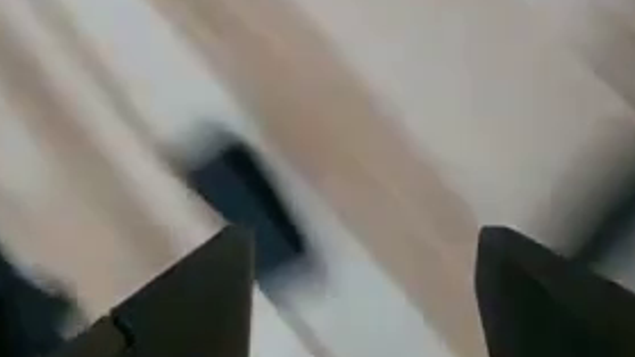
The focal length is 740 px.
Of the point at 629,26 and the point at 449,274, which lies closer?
the point at 629,26

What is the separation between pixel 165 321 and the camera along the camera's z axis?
0.242ft

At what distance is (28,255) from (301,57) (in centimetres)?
16.6

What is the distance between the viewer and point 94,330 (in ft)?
0.24

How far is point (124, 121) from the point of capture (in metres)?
0.28

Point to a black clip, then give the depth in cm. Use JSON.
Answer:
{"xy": [249, 208], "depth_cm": 26.0}

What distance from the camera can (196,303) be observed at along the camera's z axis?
78 millimetres

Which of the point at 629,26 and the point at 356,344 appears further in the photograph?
the point at 356,344

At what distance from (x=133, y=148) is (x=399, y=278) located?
0.375 feet

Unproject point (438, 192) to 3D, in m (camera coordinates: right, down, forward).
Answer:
(0.037, 0.004, 0.228)

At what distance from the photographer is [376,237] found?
0.794 ft

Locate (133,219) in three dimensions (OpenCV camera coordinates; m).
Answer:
(-0.072, 0.016, 0.292)

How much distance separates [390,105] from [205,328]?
163 mm

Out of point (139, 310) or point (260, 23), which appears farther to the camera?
point (260, 23)

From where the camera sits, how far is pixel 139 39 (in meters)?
0.27

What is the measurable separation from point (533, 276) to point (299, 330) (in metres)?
0.18

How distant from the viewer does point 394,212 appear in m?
0.24

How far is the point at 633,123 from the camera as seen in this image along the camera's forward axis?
19.8 centimetres
